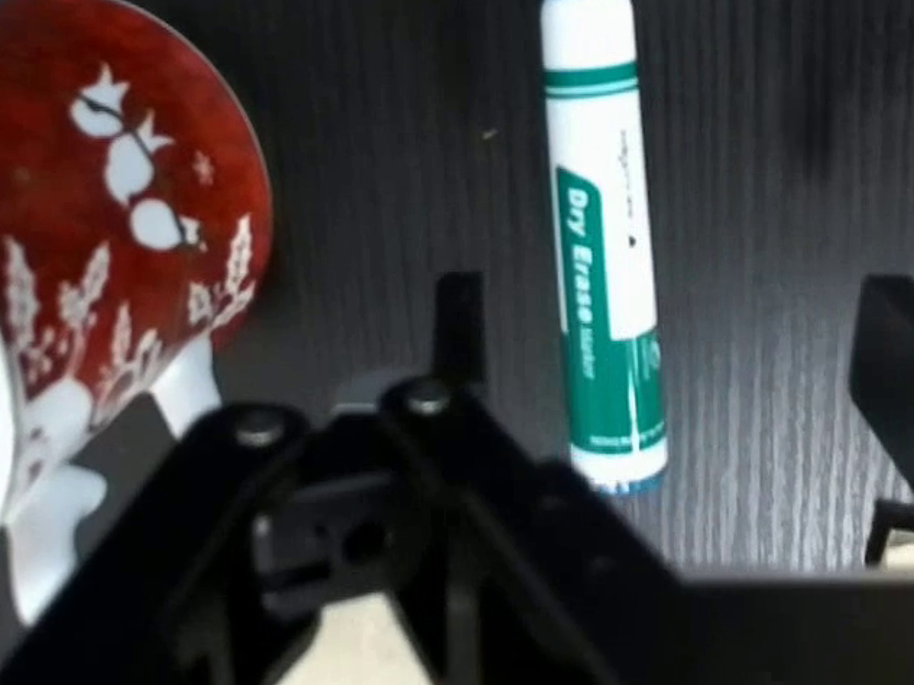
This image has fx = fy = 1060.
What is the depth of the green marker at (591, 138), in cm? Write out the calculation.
Actual span ≈ 1.6 cm
Edges: (546, 141), (642, 135)
Apparent span = √((642 - 546)² + (141 - 135)²) = 96 px
Distance from the camera = focal length × actual span / apparent span = 1060 × 1.6 / 96 = 17.7 cm
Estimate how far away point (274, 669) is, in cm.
11.4
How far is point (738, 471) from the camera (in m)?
0.23
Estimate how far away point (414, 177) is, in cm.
22.4
